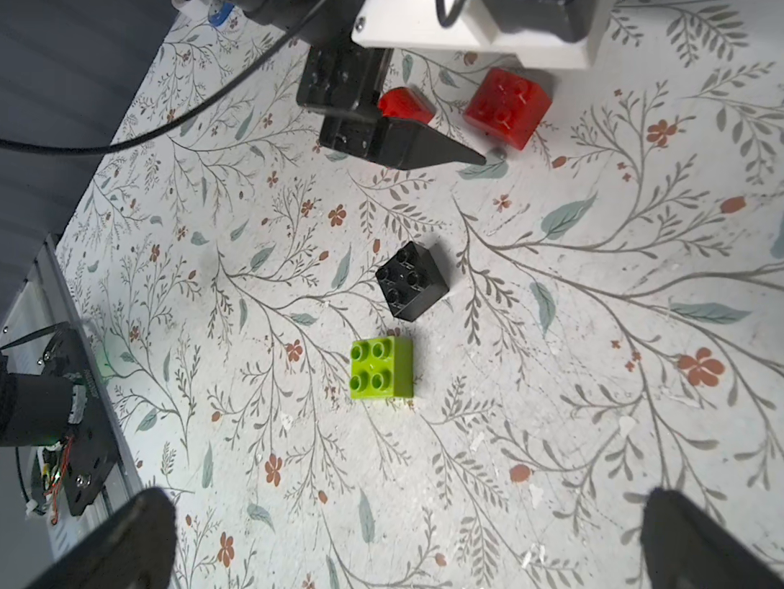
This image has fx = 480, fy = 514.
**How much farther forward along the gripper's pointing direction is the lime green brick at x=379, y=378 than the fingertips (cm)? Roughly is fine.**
15 cm.

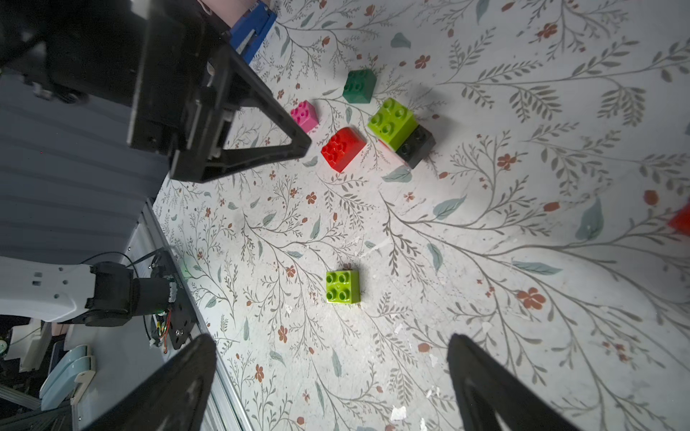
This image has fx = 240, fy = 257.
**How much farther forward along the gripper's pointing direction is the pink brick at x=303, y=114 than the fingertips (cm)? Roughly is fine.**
30 cm.

